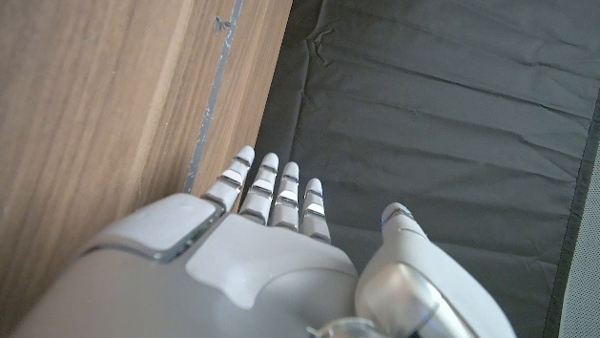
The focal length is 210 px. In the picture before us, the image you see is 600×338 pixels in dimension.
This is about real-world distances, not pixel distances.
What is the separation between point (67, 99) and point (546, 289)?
0.92m

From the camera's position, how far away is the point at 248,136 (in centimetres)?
43.5

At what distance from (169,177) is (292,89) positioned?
390 millimetres

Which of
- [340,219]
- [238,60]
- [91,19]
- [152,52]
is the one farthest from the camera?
[340,219]

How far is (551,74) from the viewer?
54.8 centimetres

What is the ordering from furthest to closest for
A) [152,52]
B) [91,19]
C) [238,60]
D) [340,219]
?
[340,219], [238,60], [152,52], [91,19]

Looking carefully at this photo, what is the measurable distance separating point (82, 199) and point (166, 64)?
0.328 ft

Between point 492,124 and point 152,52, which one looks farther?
point 492,124

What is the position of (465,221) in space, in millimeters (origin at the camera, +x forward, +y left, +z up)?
(527, -423, -125)

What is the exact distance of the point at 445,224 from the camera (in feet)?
1.72

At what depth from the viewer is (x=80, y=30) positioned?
0.338 ft

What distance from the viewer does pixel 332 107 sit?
0.53 meters

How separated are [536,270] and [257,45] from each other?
82.7cm

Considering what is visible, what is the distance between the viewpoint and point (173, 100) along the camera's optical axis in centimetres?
18.0

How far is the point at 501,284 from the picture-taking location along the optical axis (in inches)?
20.54

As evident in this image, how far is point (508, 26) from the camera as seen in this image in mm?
550

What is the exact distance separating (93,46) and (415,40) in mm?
634

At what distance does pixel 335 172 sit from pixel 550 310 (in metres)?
0.65

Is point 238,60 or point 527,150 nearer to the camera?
point 238,60

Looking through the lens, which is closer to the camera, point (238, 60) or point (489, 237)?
point (238, 60)

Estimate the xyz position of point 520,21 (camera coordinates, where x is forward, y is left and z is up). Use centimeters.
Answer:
(55.1, -57.2, 35.3)

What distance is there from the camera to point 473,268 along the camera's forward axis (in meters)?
0.52

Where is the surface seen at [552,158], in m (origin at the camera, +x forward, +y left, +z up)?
(0.543, -0.663, 0.024)
